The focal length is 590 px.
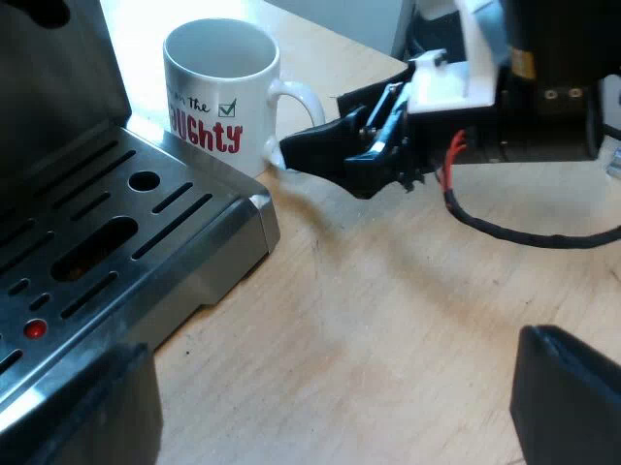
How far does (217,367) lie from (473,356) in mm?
160

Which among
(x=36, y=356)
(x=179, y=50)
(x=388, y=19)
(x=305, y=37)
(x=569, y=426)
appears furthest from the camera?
(x=388, y=19)

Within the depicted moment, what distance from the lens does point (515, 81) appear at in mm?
306

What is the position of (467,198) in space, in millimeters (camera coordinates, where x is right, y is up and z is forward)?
(120, 40, 476)

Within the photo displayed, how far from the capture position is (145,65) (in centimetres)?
54.6

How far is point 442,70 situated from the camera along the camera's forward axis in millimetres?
350

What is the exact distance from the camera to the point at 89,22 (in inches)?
13.69

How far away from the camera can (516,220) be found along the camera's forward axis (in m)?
0.465

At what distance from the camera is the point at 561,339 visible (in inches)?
4.26

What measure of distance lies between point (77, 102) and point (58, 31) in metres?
0.047

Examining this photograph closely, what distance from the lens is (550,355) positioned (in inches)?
4.06

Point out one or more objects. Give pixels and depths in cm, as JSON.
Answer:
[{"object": "pale wooden table", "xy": [388, 320], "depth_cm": 38.8}, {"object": "espresso machine", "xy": [49, 97], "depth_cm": 34.6}]

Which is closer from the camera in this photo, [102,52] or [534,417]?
[534,417]

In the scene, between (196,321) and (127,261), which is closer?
(127,261)

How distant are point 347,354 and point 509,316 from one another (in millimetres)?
118

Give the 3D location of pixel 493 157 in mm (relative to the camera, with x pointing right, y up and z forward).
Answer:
(100, 52, 338)

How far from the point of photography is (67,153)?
1.224 feet

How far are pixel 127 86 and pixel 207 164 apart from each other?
18.6cm
